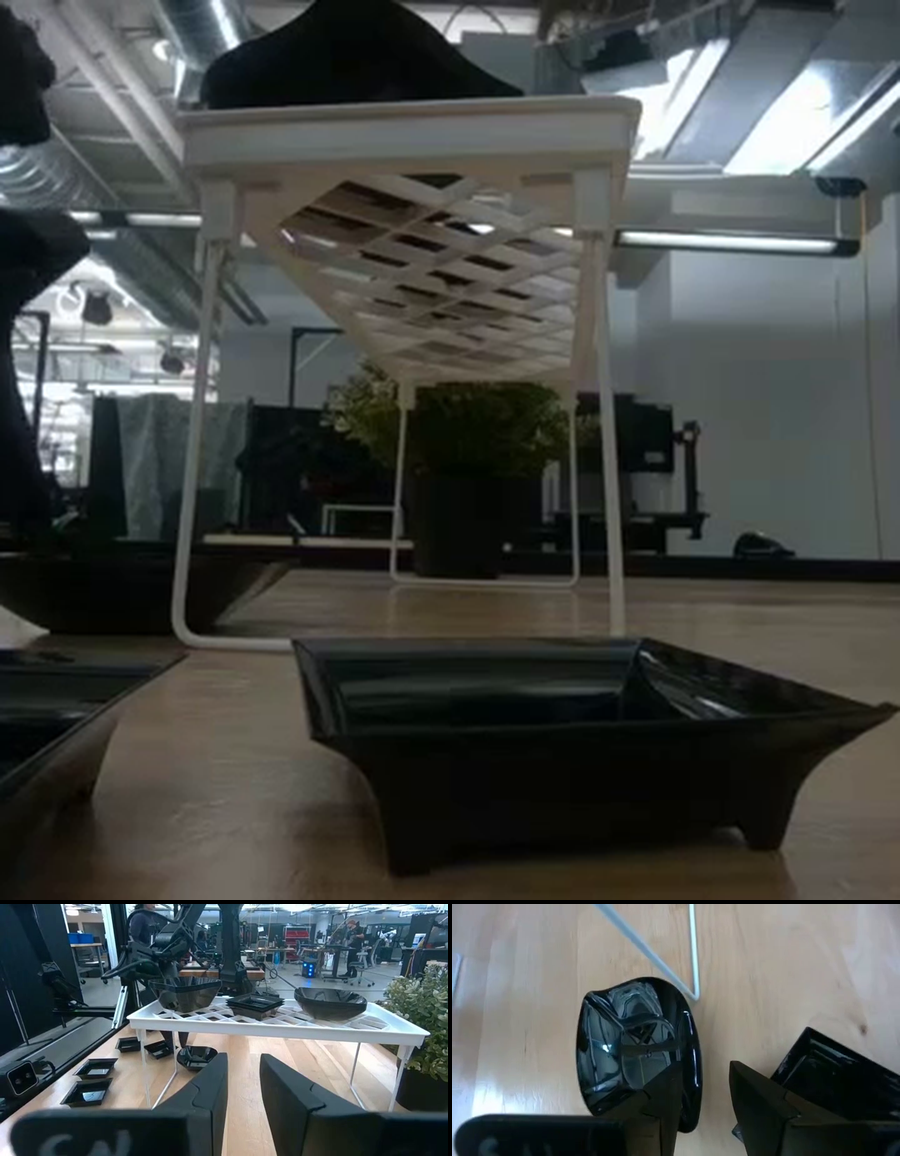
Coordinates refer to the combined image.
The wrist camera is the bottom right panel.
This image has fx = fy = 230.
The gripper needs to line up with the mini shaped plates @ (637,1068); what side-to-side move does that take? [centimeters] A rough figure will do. 4 to the left
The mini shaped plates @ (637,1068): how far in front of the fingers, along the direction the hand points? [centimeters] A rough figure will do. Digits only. 3
